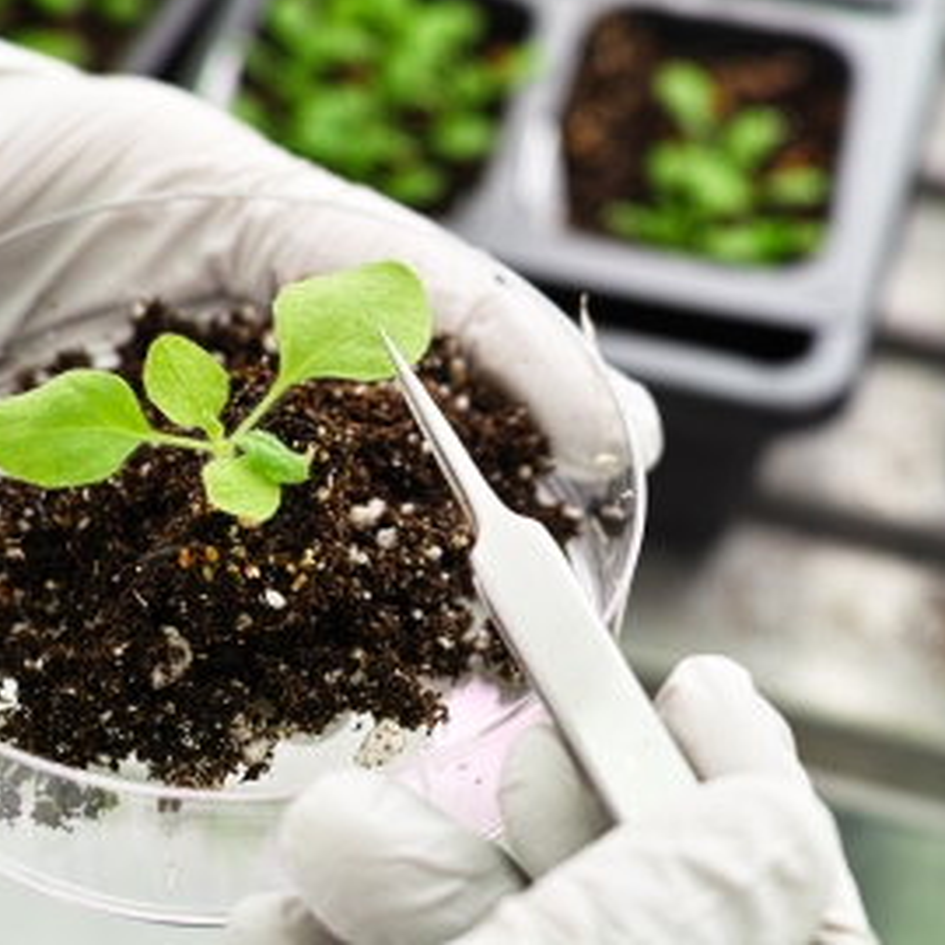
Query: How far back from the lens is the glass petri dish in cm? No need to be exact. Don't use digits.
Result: thirty-one centimetres
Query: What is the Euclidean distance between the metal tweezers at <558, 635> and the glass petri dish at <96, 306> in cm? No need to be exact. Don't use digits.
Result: nine centimetres
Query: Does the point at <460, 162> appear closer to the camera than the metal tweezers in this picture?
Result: no
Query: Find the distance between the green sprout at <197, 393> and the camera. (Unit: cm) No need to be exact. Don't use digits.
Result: twenty-seven centimetres
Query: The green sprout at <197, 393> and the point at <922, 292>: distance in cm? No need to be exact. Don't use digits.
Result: nineteen centimetres
